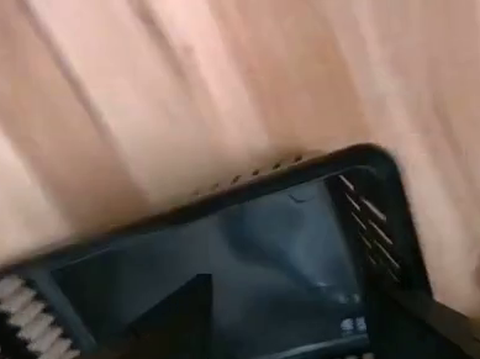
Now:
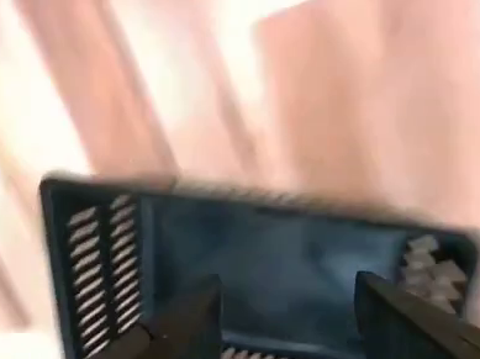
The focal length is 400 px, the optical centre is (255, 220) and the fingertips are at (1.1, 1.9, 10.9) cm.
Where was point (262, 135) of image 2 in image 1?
[191, 50]
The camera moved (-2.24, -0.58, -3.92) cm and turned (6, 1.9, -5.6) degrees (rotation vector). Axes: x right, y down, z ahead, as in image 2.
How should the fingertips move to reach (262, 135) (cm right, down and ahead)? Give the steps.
Same point in image 1: (191, 50)
Lens distortion: small
Without the rotation = (191, 50) rotated by (-6, -1.9, 5.6) degrees = (194, 91)
Disparity in x = 194 - 262 = -68 px
Pixels from centre = 194 - 255 = -61 px
Depth = (focal length * move right - pixels from centre * move ahead) / disparity = (400 * (-2.24) - (-61) * (-3.92)) / (-68) = (-896 - 239.12) / (-68) = -1135.12 / (-68) = 16.7 cm
Right of the camera = (x - centre x) * depth / focal length = (262 - 255) * 16.7 / 400 = 0.3 cm
Down from the camera = (y - centre y) * depth / focal length = (135 - 220) * 16.7 / 400 = -3.5 cm
From the fingertips = (right, down, depth) - fingertips = (0.3, -3.5, 16.7) - (1.1, 1.9, 10.9) = (-0.8, -5.4, 5.8) cm
Would closing now pinch that exact spot? no
